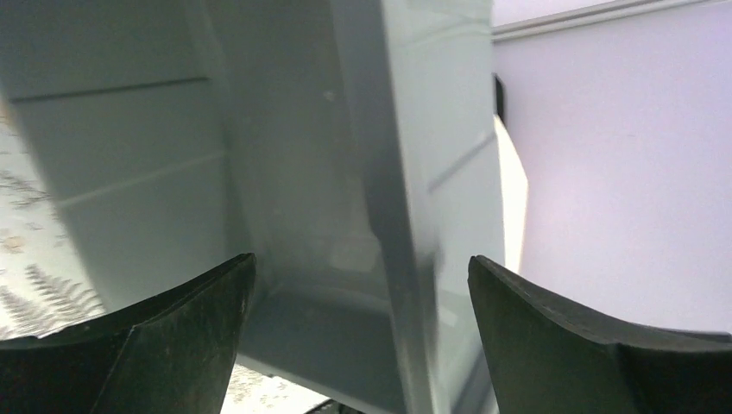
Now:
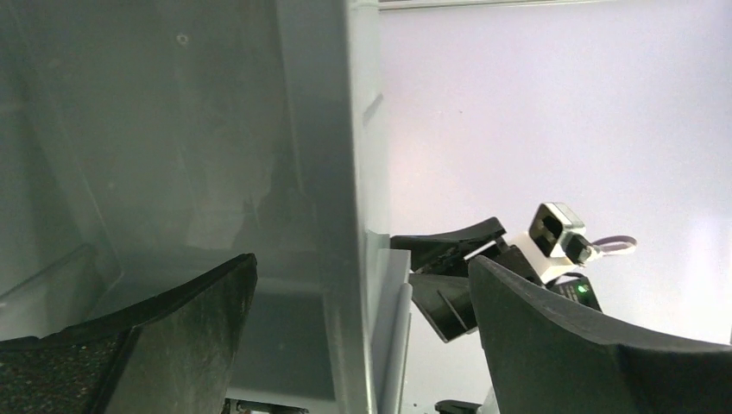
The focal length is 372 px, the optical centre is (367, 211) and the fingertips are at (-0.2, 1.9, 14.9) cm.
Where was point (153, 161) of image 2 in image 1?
[305, 194]
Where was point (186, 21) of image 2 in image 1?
[330, 80]
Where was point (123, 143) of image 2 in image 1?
[286, 179]
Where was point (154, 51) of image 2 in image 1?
[309, 106]
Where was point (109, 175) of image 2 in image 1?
[277, 204]
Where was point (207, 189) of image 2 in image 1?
[350, 218]
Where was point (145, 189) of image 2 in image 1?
[299, 216]
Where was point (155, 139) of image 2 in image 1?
[308, 176]
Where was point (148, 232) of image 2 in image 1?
[302, 252]
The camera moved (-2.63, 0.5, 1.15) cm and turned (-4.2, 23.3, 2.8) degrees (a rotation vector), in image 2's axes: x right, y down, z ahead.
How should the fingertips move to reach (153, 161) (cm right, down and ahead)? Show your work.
Same point in image 1: (305, 194)
Lens distortion: small, but there's too little parallax to triangulate reliably
Depth by eye ≈ 29.5 cm
Right of the camera ≈ -17.2 cm
Down from the camera ≈ -4.0 cm
From the fingertips = (right, down, depth) − fingertips = (-17.2, -4.0, 29.5) − (-0.2, 1.9, 14.9) = (-17.0, -5.9, 14.6) cm
Between the fingers? no
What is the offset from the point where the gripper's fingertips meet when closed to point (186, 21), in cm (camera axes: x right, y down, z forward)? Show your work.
Same point in image 1: (330, 80)
Lens distortion: small, but there's too little parallax to triangulate reliably
Depth by eye ≈ 24.7 cm
Right of the camera ≈ -12.2 cm
Down from the camera ≈ -12.8 cm
From the fingertips = (right, down, depth) − fingertips = (-12.2, -12.8, 24.7) − (-0.2, 1.9, 14.9) = (-12.0, -14.7, 9.8) cm
Between the fingers? no
